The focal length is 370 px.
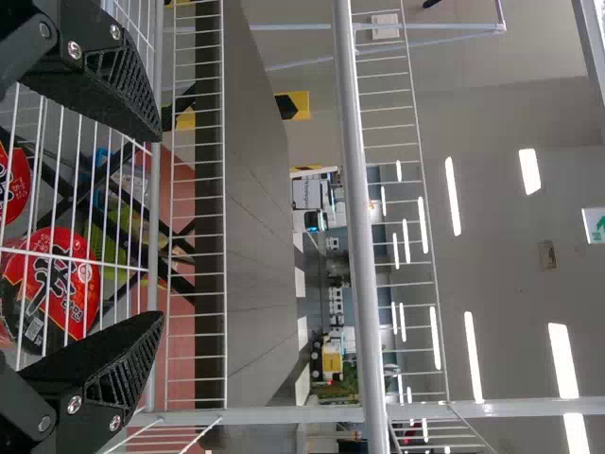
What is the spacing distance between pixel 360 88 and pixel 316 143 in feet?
1.47

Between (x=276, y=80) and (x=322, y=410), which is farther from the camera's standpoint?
(x=276, y=80)

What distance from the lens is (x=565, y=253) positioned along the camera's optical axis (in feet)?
7.47

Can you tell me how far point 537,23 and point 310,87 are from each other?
1010mm

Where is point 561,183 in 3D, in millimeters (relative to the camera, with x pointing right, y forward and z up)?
(1594, 2315, 257)

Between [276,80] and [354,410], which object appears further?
[276,80]

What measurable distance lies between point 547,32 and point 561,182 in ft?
3.57

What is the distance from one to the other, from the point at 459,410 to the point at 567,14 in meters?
1.85

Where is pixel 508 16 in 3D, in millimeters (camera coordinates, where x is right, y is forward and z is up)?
(879, 1610, 912)

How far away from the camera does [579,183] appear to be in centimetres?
225.4

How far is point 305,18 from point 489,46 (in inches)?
32.66

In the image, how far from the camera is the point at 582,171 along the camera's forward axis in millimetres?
2245

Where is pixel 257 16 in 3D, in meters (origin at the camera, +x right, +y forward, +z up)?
(-0.236, 1.776, 1.002)

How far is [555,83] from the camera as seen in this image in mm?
1564

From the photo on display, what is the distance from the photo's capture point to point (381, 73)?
5.416 feet

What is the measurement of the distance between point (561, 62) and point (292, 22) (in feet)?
3.87

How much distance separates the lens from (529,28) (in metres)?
1.58

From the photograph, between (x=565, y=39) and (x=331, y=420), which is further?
(x=565, y=39)

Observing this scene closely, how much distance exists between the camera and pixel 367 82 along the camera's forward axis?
1633mm

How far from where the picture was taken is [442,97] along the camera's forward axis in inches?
64.01

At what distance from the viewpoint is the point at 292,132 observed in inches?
73.34
